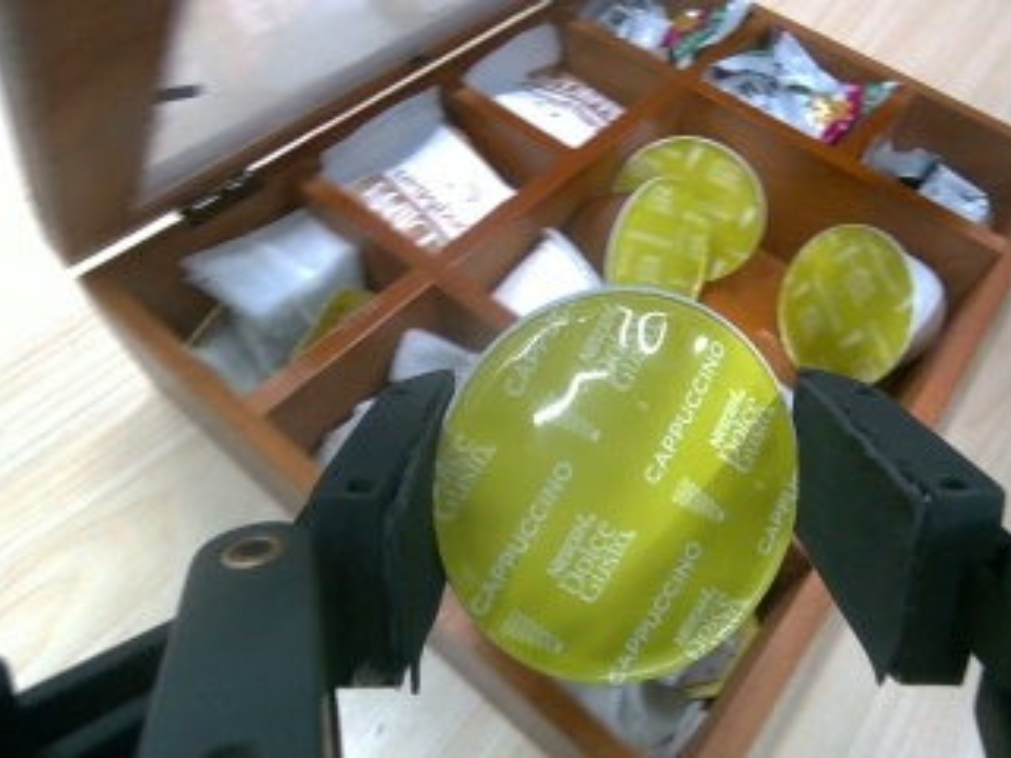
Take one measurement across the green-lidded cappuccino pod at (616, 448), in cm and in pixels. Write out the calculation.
Real span ≈ 5.0 cm
Endpoints: (616, 288), (616, 683)
Span in the image = 683 − 288 = 395 px
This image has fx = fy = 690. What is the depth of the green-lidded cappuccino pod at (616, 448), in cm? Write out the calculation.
Distance = focal length × real span / span in the image = 690 × 5.0 / 395 = 8.7 cm
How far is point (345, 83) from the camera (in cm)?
20.0
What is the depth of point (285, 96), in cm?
17.9
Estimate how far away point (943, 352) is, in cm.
19.2
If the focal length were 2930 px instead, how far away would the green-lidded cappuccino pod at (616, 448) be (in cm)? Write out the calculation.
Distance = focal length × real span / span in the image = 2930 × 5.0 / 395 = 37.1 cm
